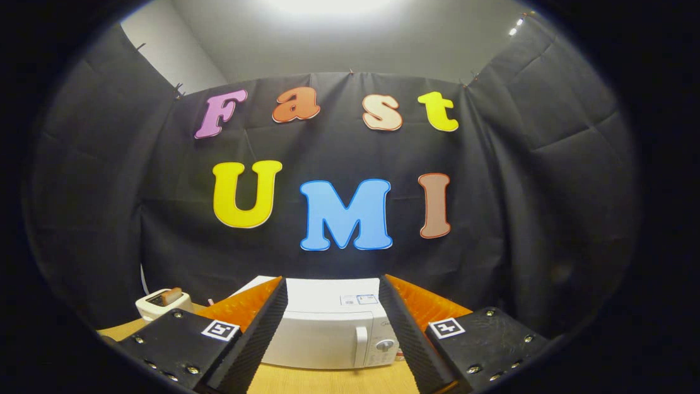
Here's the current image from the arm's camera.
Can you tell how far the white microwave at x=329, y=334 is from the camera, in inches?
Around 13.2 in.
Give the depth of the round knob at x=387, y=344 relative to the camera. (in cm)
Around 32.3 cm.
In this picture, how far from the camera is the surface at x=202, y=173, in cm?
Around 71.5 cm.
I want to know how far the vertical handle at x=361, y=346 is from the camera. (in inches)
Around 12.7 in.
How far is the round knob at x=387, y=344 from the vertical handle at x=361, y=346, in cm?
Around 5.5 cm.
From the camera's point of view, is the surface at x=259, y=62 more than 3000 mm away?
No.
